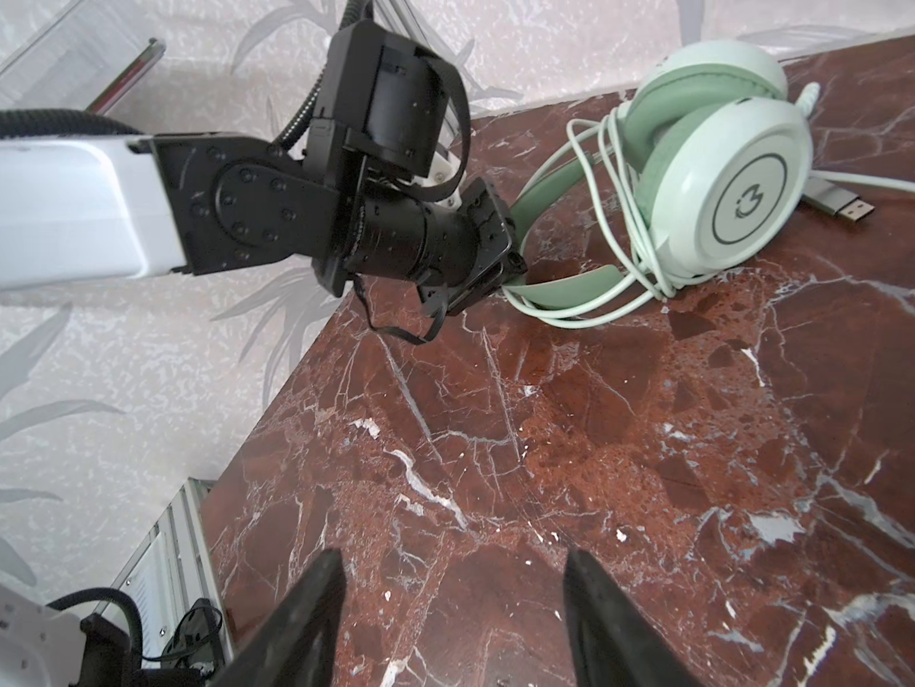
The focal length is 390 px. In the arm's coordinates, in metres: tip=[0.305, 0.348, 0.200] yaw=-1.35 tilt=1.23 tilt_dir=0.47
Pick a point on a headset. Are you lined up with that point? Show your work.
Headset: pixel (704, 153)
Where the gripper would land if lowered straight down: (635, 633)
Offset right in the image ≈ 0.124 m
Offset up in the image ≈ 0.202 m
Image right, in the arm's axes = (cos(yaw), sin(yaw)) = (cos(-1.35), sin(-1.35)) = (0.219, -0.976)
Image up, in the arm's axes = (-sin(yaw), cos(yaw)) = (0.976, 0.219)
Move = offset right × image right + offset up × image up = 0.124 × (0.219, -0.976) + 0.202 × (0.976, 0.219) = (0.224, -0.077) m
Goal = tip + move = (0.305, 0.348) + (0.224, -0.077) = (0.529, 0.271) m
Distance to move = √(0.224² + (-0.077)²) = 0.237 m
Lined up (within 0.02 m)? 0.237 ≥ 0.02, so no
